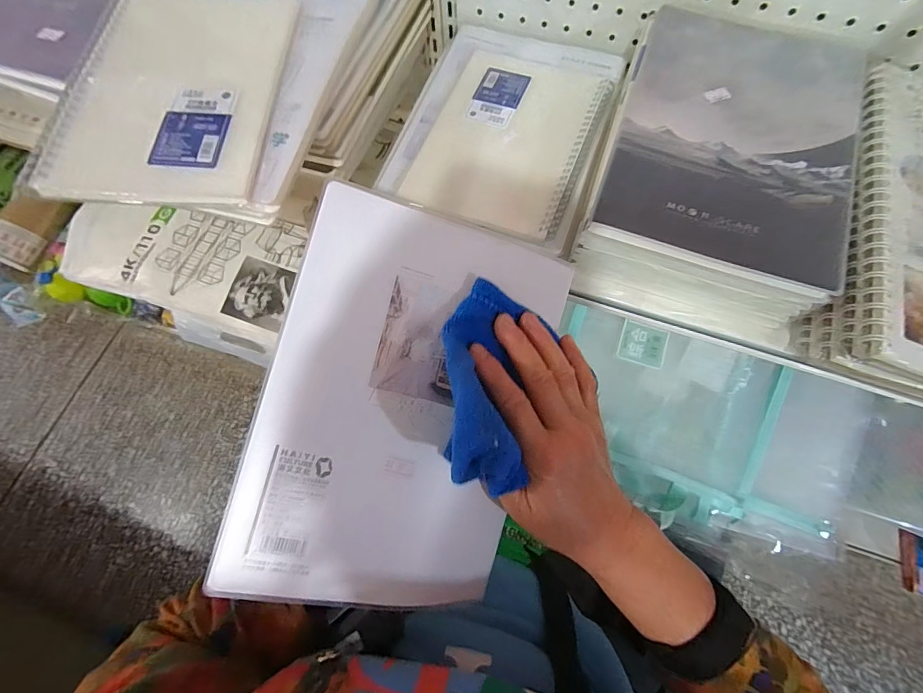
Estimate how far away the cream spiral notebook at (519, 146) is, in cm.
40.9
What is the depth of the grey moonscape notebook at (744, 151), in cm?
34.9
